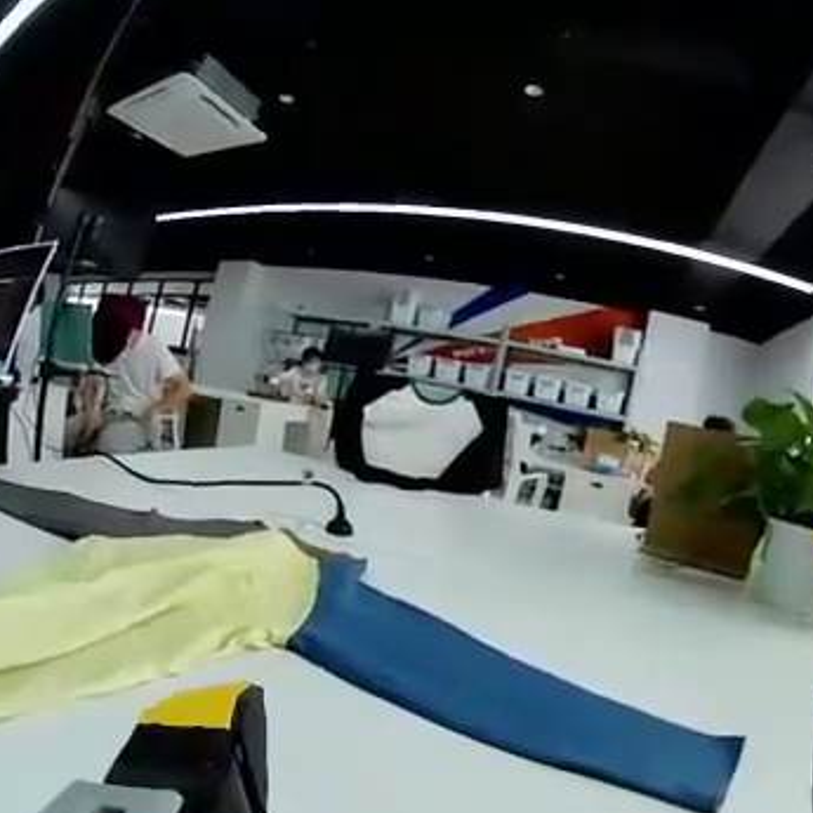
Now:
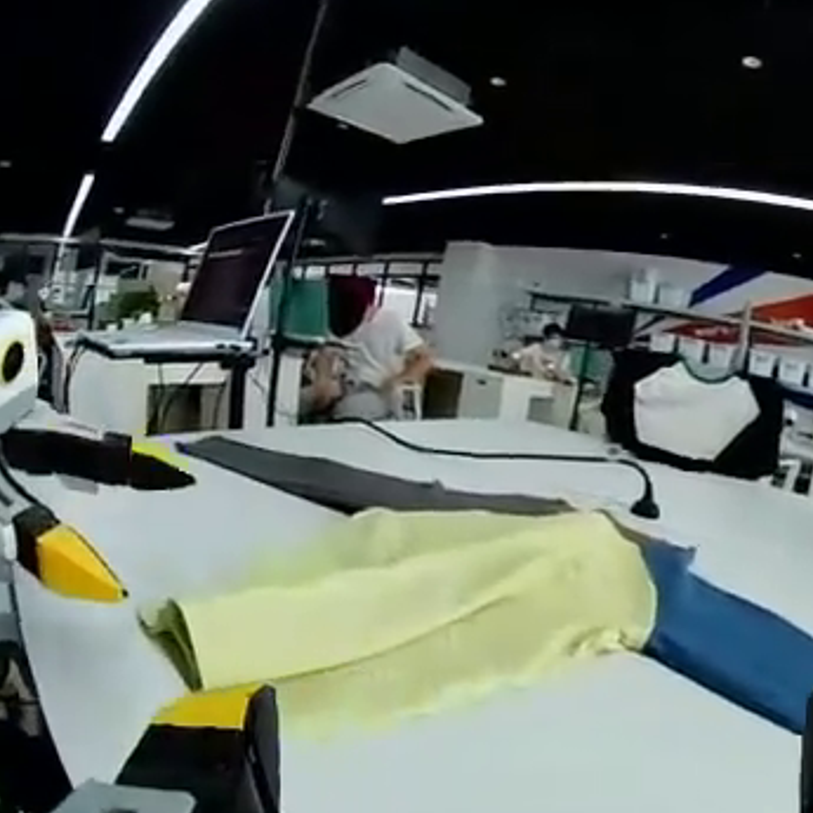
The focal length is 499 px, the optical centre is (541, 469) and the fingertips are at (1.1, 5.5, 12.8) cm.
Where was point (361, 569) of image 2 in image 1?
[67, 584]
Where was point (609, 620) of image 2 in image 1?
[259, 622]
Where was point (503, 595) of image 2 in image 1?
[173, 603]
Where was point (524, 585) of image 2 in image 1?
[192, 595]
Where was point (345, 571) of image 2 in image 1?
[55, 587]
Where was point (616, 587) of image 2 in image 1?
[280, 595]
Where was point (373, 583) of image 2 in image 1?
[75, 595]
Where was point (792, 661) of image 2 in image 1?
[428, 651]
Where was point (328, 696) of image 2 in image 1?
[32, 685]
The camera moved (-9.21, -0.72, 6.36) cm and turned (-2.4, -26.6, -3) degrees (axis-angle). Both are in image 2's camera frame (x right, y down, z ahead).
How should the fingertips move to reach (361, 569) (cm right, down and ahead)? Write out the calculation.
In image 1: (67, 584)
Lens distortion: too large to triangulate
Depth by eye ≈ 28.5 cm
Right of the camera ≈ -10.9 cm
Down from the camera ≈ 6.1 cm
Offset = (right, down, depth) − fingertips = (-10.9, 6.1, 28.5) − (1.1, 5.5, 12.8) = (-12.0, 0.6, 15.7) cm
Would the fingertips close on that exact spot? no
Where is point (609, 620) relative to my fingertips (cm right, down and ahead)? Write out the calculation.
In image 1: (259, 622)
Lens distortion: too large to triangulate
Depth by eye ≈ 30.7 cm
Right of the camera ≈ 4.3 cm
Down from the camera ≈ 9.7 cm
Offset = (right, down, depth) − fingertips = (4.3, 9.7, 30.7) − (1.1, 5.5, 12.8) = (3.2, 4.2, 17.9) cm
Would the fingertips close on that exact spot? no
